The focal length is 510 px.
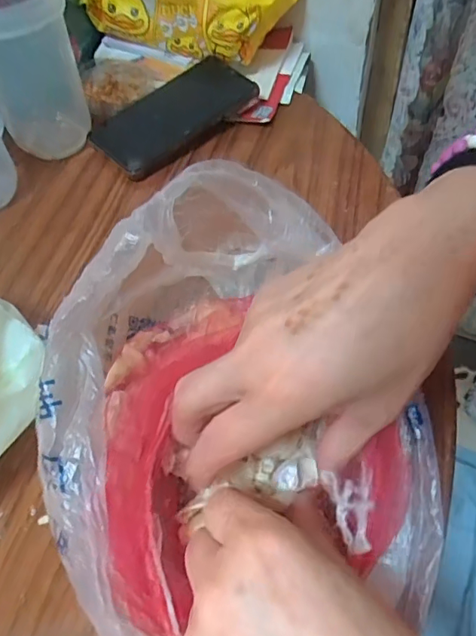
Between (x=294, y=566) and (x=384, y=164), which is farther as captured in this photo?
(x=384, y=164)

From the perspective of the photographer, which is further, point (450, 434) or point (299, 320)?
point (450, 434)

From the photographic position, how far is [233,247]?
0.342 m

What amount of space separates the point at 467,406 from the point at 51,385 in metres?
0.561

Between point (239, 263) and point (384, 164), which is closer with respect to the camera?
point (239, 263)

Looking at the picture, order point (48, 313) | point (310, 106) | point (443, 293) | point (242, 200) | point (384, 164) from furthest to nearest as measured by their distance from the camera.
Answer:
point (384, 164) > point (310, 106) > point (48, 313) > point (242, 200) > point (443, 293)

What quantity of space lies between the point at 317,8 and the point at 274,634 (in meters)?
0.600

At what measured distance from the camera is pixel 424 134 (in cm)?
76.9

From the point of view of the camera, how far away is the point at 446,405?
30.7 centimetres

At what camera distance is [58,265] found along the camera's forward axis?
41.2 cm

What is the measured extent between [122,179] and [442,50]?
492 millimetres

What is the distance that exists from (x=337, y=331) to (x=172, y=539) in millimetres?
148

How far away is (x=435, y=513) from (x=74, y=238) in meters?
0.335

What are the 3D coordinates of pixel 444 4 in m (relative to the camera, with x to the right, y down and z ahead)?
(0.262, -0.396, 0.616)

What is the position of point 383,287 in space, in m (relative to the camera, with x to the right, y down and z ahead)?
(0.062, -0.013, 0.213)

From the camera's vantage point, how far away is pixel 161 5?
1.616ft

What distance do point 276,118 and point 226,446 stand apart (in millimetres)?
369

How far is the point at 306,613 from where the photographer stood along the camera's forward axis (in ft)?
0.579

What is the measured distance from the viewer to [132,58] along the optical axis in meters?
0.528

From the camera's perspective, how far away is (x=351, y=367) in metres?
0.209

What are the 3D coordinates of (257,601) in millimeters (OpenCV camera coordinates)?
(7, 97, 180)

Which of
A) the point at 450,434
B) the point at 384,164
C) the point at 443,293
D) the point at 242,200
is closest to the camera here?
the point at 443,293

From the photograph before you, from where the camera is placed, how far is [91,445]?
224 mm
